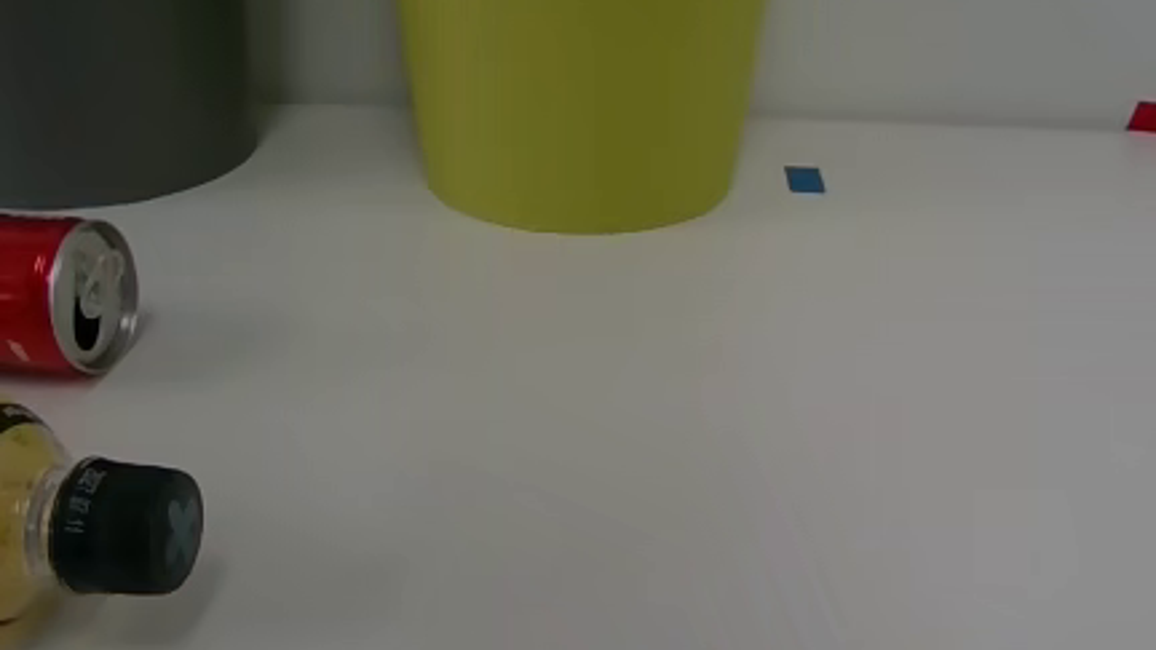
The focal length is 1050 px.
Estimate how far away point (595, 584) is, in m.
0.287
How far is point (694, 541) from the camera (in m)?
0.304
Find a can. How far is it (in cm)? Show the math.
Position in the image: (73, 292)
Opposite edges: (69, 218), (69, 373)
Size in pixels = 373 - 218 = 155 px
Real size ~ 5.1 cm
Distance from the camera = focal length * real size / size in pixels = 1050 * 5.1 / 155 = 34.5 cm
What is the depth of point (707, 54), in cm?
46.1
